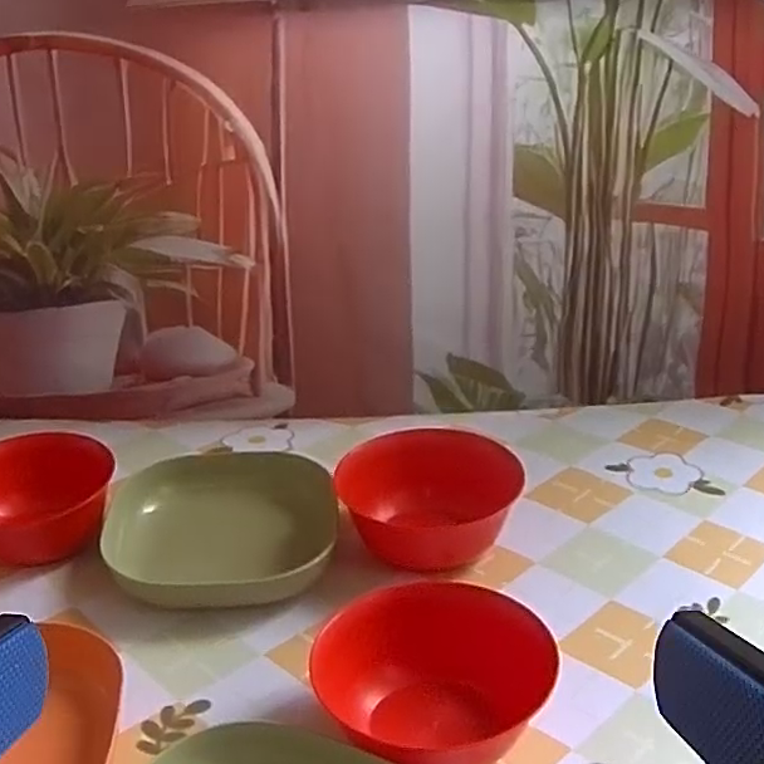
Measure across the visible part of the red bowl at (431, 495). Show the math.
Actual span: about 11.4 cm
Edges: (349, 510), (523, 485)
Span in pixels = sqrt((523 - 349)^2 + (510 - 485)^2) = 176 px
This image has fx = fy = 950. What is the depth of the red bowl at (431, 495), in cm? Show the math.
Distance = focal length * actual span / span in pixels = 950 * 11.4 / 176 = 61.5 cm
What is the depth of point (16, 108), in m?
0.728
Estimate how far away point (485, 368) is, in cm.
91.2
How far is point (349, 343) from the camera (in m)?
0.891
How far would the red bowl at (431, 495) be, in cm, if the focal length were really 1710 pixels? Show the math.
Distance = focal length * actual span / span in pixels = 1710 * 11.4 / 176 = 110.8 cm
